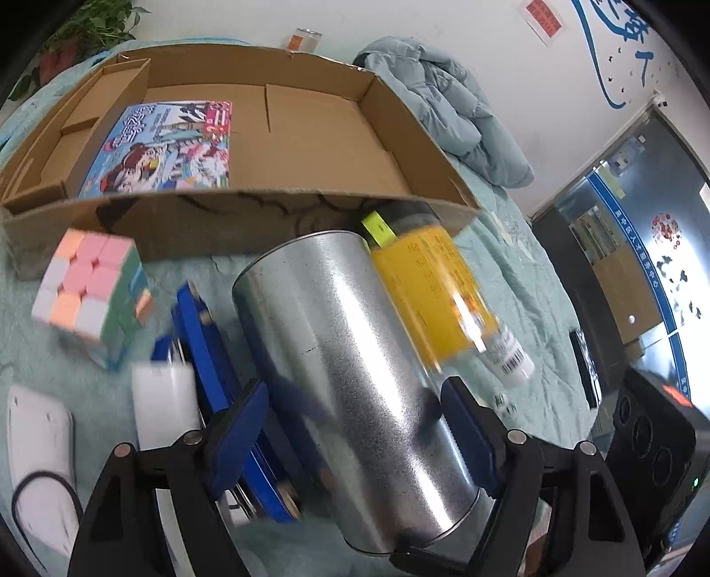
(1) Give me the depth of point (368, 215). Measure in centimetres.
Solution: 19.0 centimeters.
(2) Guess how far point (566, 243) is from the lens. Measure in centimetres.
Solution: 175.6 centimeters.
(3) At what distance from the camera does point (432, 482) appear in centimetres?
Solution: 9.3 centimeters.
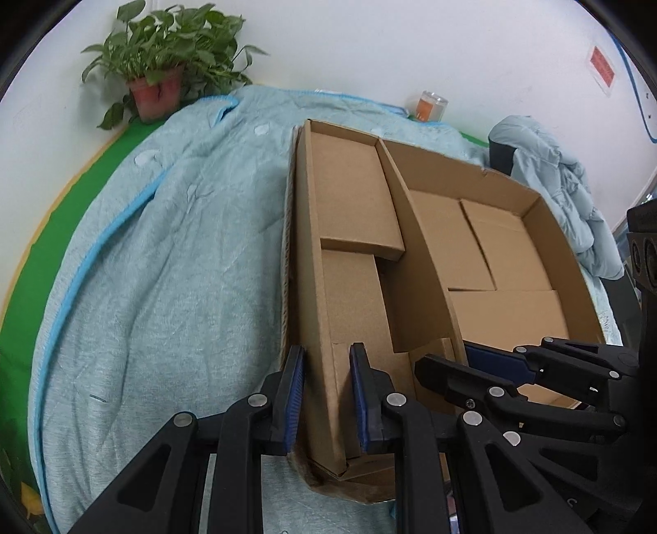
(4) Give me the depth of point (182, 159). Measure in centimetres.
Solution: 28.2 centimeters.
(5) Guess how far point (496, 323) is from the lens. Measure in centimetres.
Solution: 25.4 centimeters.
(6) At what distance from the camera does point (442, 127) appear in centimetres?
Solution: 56.6 centimeters.
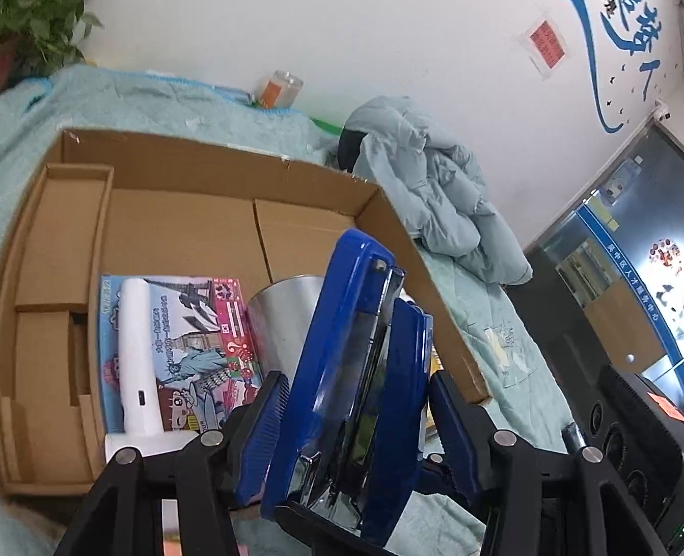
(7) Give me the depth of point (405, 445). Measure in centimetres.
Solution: 9.8 centimeters.
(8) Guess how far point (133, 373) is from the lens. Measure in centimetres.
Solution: 14.3 centimeters.
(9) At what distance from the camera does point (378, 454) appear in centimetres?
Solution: 10.1 centimeters.
